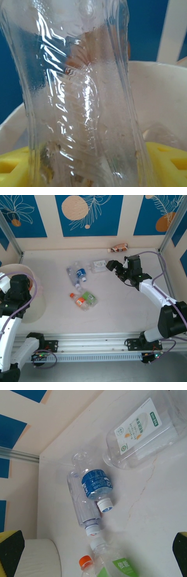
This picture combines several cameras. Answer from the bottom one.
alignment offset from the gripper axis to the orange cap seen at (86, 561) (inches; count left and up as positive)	1.0, -9.9
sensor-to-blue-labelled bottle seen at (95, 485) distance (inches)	13.0
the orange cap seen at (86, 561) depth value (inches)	14.0
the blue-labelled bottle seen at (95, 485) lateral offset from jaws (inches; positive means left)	0.2
